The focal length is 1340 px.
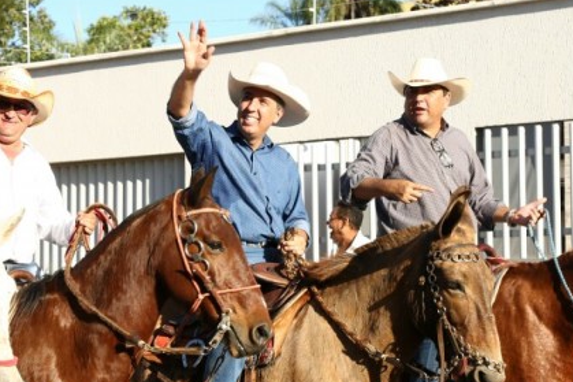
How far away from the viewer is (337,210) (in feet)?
29.8

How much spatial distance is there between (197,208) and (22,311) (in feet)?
3.34

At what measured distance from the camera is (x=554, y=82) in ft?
41.9

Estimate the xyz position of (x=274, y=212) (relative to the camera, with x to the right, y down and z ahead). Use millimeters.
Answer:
(-67, 120, 7341)

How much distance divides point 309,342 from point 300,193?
1191 mm

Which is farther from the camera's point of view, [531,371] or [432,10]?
[432,10]

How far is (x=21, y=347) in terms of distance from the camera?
6197 mm

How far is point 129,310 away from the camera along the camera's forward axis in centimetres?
615

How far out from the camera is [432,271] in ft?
21.1

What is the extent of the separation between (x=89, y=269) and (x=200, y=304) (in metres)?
0.64

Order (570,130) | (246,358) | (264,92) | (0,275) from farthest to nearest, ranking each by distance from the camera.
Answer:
(570,130)
(264,92)
(246,358)
(0,275)

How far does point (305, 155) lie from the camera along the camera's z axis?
47.0 feet

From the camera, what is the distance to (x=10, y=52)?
62.5 metres

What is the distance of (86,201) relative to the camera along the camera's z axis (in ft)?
54.2

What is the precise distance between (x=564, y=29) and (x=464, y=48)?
1.08m

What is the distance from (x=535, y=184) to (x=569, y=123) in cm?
64

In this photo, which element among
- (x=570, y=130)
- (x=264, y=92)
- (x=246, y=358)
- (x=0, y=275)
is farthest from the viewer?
(x=570, y=130)

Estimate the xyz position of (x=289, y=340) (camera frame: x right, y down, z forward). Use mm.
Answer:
(14, 742, 6682)

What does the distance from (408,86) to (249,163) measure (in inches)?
59.6

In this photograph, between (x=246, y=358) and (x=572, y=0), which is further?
(x=572, y=0)

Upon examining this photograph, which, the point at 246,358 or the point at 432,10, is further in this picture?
the point at 432,10

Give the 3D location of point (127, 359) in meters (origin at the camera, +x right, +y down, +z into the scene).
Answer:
(-0.73, 0.77, 6.14)

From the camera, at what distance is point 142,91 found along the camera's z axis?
1604 cm
